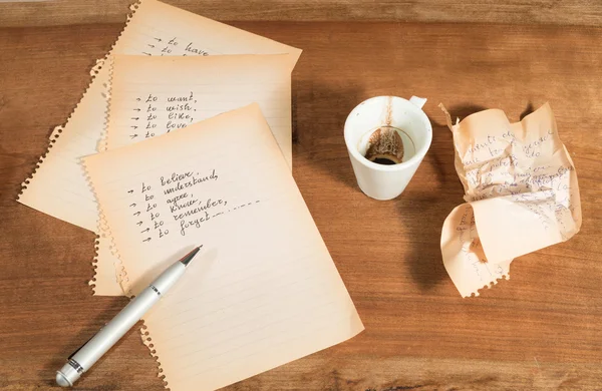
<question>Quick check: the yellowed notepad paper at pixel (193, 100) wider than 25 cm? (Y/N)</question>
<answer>N.</answer>
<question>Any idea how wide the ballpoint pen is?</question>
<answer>1.3 cm.</answer>
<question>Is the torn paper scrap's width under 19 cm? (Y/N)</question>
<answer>Y.</answer>
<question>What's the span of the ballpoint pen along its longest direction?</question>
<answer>13.7 cm.</answer>
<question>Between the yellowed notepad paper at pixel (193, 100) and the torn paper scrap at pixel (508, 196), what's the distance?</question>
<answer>25.3 cm.</answer>
